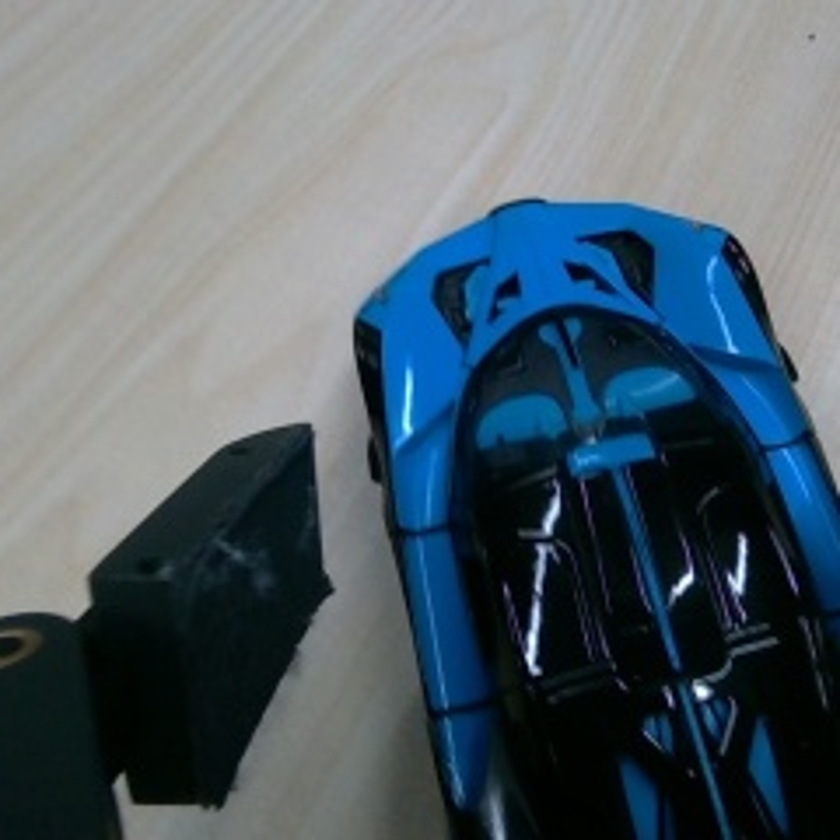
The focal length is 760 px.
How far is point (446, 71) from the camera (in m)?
0.181
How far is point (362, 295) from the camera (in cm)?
15.5
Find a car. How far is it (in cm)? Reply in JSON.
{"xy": [670, 687], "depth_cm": 7.8}
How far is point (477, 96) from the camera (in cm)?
17.7
